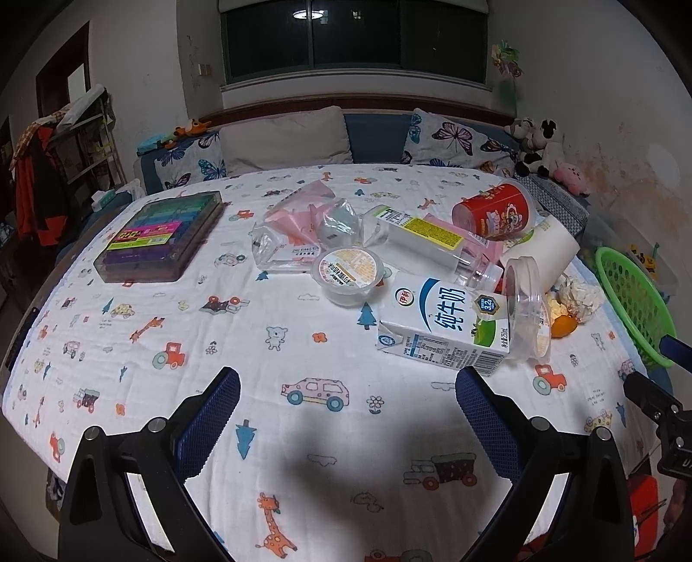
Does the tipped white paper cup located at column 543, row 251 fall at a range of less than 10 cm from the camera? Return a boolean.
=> false
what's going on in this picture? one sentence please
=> a robot gripper faces a surface covered with a kids' print cloth, with empty-looking packaging and containers scattered on it and cushions behind.
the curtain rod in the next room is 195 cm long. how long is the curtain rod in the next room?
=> 195 cm
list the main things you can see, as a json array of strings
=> ["milk carton", "red canister", "white cup", "clear plastic packaging", "plastic case", "cushions", "stuffed toys", "green basket", "patterned cloth", "window"]
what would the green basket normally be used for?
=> holding or carrying things
